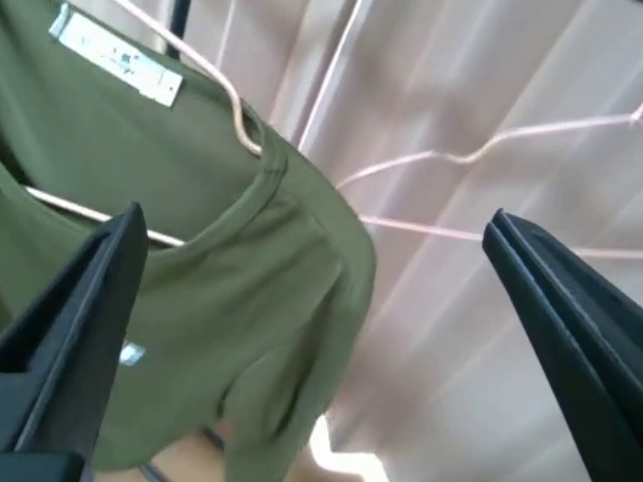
**Distance from camera to point x=363, y=353 minus distance to point x=481, y=32: what is it? Reply in plain English.**
Along the viewing axis, point x=363, y=353 lies beyond point x=481, y=32 by 16.1 inches.

**How far does point x=494, y=474 sit from point x=495, y=192? Reply in plain English.**
The direct distance between point x=495, y=192 and point x=494, y=474 works out to 26.0 inches.

**How far is point x=494, y=474 from where the picture was taken? Reply in plain English.**
Point x=494, y=474 appears at a camera distance of 40.7 inches.

**depth of point x=495, y=192
Reply in plain English.**
The camera sees point x=495, y=192 at a depth of 29.0 inches.

**How far is point x=363, y=353 located from point x=481, y=32? Reply in plain English.**
Going straight from point x=363, y=353 to point x=481, y=32 covers 26.7 inches.

**please estimate depth for point x=217, y=50
Reply in plain English.**
Along the camera's viewing axis, point x=217, y=50 is 34.5 inches out.

